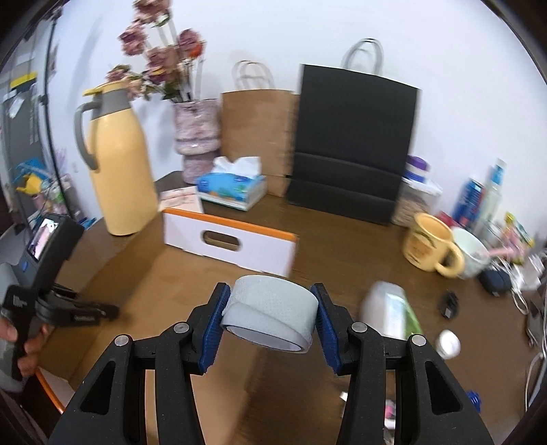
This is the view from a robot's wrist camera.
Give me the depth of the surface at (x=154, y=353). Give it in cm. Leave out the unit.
6

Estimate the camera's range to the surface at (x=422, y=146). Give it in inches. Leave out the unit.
16

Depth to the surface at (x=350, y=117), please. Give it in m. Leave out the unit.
0.35

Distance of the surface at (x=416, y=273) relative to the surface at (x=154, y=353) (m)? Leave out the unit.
0.40

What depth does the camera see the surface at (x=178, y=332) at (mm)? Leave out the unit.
71

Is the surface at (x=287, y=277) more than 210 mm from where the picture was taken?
Yes.

